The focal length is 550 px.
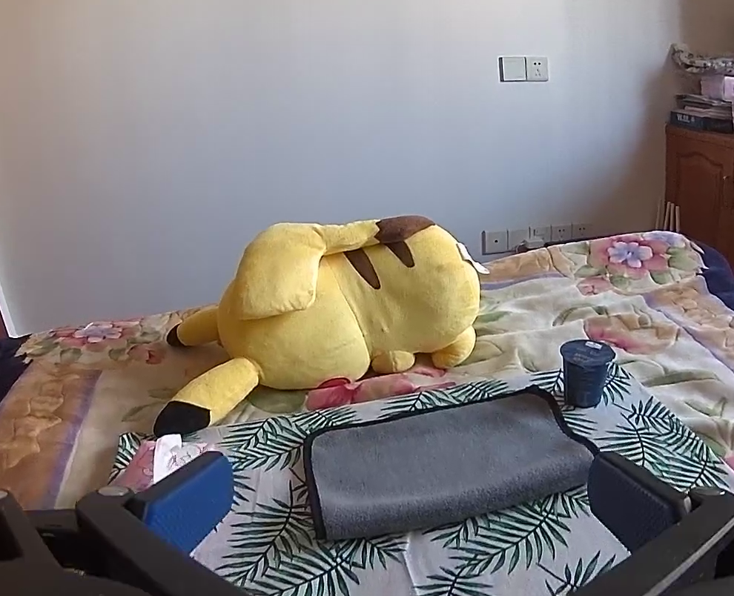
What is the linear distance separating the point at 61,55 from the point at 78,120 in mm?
228

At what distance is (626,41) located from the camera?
163.5 centimetres

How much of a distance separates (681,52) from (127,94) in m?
1.884

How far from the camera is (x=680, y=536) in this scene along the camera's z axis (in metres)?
0.071

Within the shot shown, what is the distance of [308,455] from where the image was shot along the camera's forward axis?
0.584 metres

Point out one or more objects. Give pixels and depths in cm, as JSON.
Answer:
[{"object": "grey towel", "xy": [447, 465], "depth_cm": 54.5}, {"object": "yellow plush toy", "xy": [351, 313], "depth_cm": 76.5}, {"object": "palm-leaf cloth", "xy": [469, 557], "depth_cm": 43.7}]

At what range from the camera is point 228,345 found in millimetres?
757

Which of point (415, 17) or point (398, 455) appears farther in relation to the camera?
point (415, 17)

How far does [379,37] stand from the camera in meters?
1.572

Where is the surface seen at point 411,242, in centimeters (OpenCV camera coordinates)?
(6.4, -7.9, 79.0)

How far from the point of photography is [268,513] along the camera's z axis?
1.699 ft

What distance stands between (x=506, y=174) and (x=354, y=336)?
121.5 centimetres

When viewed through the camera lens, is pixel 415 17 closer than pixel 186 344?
No

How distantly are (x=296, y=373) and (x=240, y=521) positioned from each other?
26.4 cm

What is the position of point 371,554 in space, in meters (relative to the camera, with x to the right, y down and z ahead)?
(0.001, 0.228, 0.455)

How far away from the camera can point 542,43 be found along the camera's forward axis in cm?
162.4

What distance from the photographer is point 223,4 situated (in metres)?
1.472

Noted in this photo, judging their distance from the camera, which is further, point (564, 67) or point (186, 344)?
point (564, 67)
